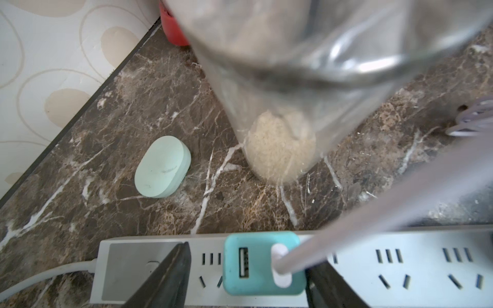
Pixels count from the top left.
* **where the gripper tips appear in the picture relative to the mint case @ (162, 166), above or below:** Below
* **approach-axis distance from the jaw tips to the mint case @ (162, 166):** 3.2 in
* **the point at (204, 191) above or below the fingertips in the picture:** Above
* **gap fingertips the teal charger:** 0.5 in
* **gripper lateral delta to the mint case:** Left: 3.1 in
